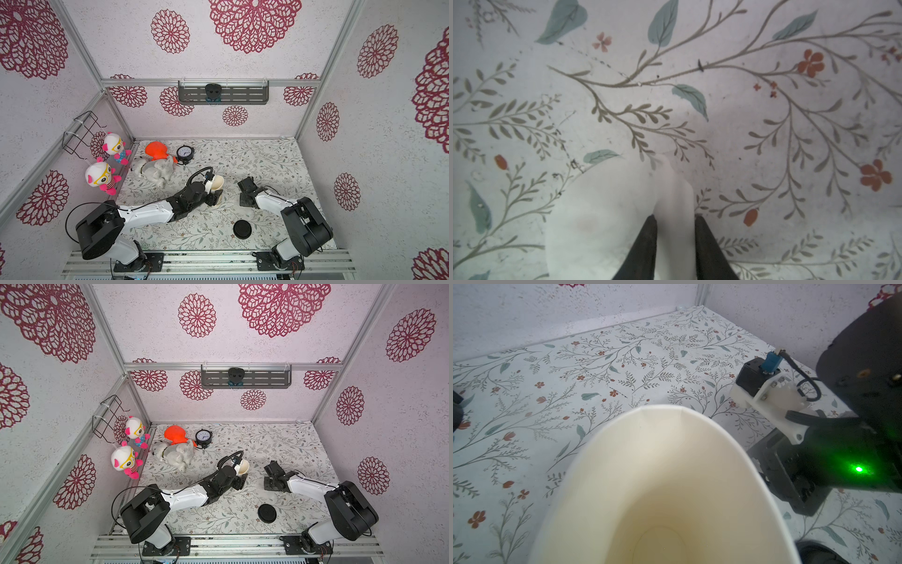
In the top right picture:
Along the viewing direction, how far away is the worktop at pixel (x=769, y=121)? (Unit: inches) The depth is 3.8in.
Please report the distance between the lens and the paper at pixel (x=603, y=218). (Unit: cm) Close to 9.8cm.
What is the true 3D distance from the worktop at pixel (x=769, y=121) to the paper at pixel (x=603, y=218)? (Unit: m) They're about 0.117m apart.
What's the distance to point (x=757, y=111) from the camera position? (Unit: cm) It's roughly 9.6cm from the lens.
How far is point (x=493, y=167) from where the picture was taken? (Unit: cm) It's roughly 9.8cm from the lens.
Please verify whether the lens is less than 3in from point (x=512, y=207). no
